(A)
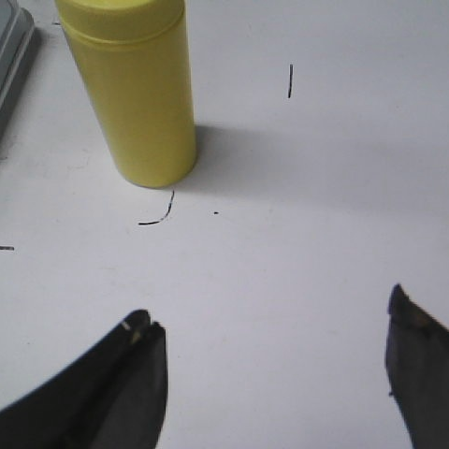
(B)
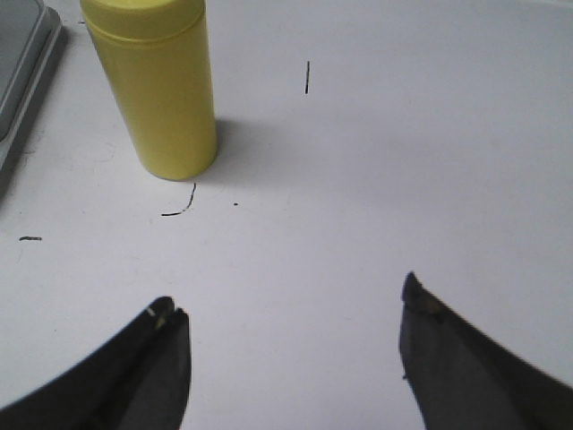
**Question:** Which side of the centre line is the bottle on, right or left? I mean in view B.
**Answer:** left

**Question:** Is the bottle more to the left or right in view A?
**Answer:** left

